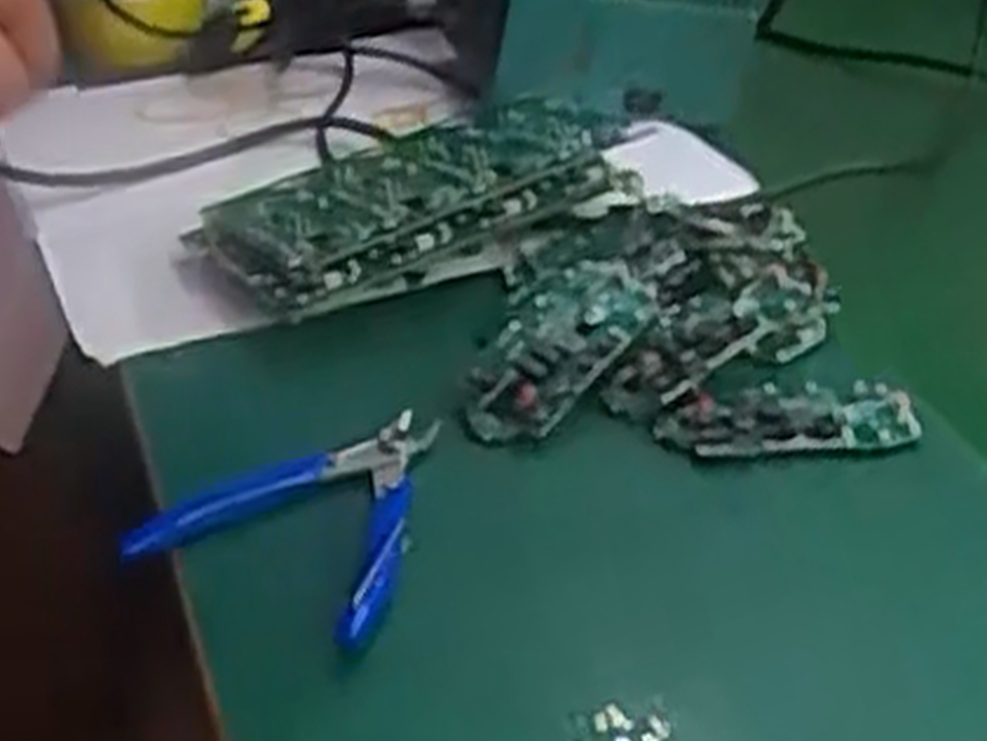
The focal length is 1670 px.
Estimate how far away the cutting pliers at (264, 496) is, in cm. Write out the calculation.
Edges: (131, 532), (374, 636)
True size across the line of sight ≈ 9.7 cm
Apparent size = √((374 − 131)² + (636 − 532)²) = 264 px
Distance from the camera = focal length × true size / apparent size = 1670 × 9.7 / 264 = 61.4 cm
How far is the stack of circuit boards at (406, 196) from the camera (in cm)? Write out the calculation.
Edges: (225, 275), (631, 134)
True size across the line of sight ≈ 20.2 cm
Apparent size = √((631 − 225)² + (275 − 134)²) = 430 px
Distance from the camera = focal length × true size / apparent size = 1670 × 20.2 / 430 = 78.5 cm
